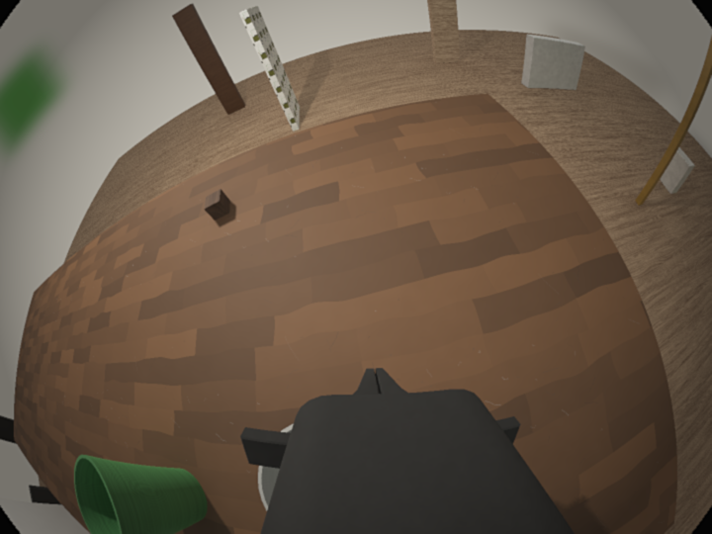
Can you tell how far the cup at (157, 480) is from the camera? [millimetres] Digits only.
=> 130
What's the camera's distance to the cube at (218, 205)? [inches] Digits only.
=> 12.6
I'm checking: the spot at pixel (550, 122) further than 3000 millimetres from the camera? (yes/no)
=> no
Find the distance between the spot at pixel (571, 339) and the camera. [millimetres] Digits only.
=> 172
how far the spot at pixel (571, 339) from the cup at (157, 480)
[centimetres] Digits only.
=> 38.0
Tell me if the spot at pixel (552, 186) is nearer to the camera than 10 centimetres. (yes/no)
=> no
